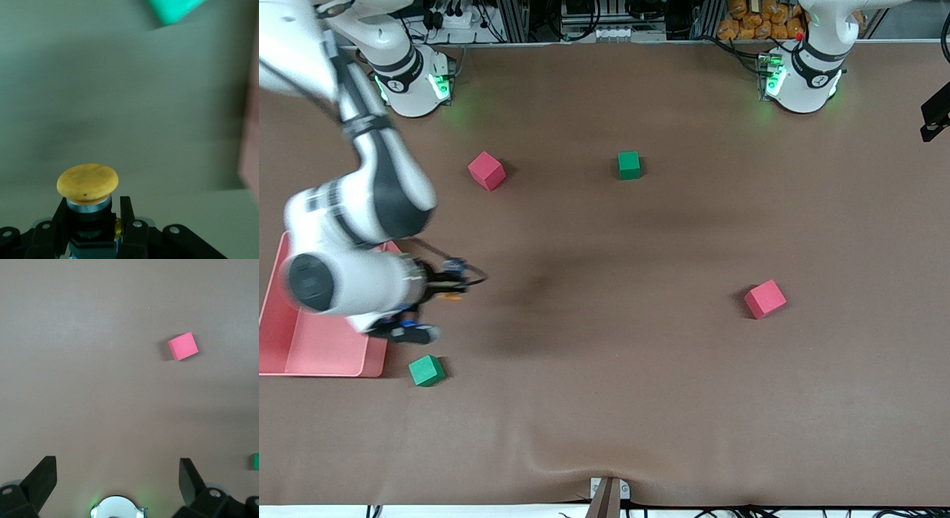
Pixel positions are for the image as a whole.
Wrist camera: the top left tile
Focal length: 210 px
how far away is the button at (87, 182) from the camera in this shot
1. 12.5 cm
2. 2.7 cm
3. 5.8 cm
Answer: 1.
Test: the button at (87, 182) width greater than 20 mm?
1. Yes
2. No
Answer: 1.
